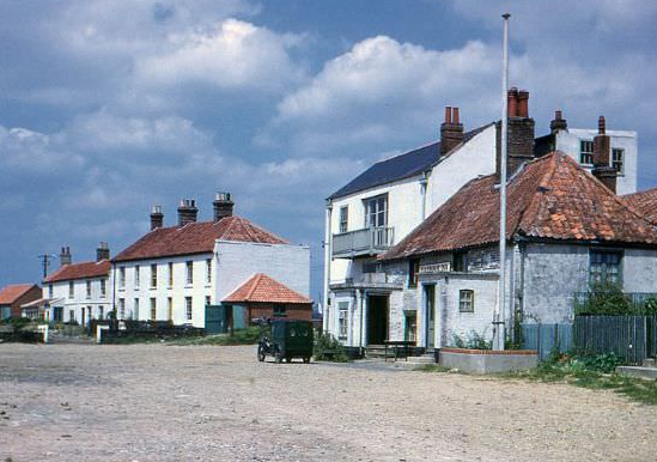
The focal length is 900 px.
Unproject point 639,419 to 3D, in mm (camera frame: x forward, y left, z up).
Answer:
(14608, -5100, -3090)

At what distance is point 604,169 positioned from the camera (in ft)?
121

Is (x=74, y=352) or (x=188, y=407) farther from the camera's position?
(x=74, y=352)

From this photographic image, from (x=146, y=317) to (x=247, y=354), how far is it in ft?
99.2

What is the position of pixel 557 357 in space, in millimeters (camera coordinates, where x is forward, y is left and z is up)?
(26951, -6895, -3811)

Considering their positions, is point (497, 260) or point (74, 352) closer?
point (497, 260)

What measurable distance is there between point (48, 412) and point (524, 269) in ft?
61.7

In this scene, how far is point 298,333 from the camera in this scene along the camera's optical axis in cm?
3147

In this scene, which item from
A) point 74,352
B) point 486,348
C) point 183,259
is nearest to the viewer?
point 486,348

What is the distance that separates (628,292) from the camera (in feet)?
102

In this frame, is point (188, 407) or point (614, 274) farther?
point (614, 274)

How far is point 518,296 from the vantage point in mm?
29619

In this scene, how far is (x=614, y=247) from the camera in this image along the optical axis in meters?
30.9

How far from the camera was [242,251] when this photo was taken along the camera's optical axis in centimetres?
5845

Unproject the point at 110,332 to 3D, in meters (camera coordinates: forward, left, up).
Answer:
(51.79, 12.62, -5.86)

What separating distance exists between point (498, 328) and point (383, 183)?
17415mm

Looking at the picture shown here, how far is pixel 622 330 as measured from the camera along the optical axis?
2491 centimetres

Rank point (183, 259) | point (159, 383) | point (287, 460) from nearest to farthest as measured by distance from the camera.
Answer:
point (287, 460) < point (159, 383) < point (183, 259)

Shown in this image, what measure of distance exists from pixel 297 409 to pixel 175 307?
156ft

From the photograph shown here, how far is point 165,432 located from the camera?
12.4m

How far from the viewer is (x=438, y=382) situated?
73.6 feet

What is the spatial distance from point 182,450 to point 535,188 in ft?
77.8

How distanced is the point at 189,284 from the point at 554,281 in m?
35.2
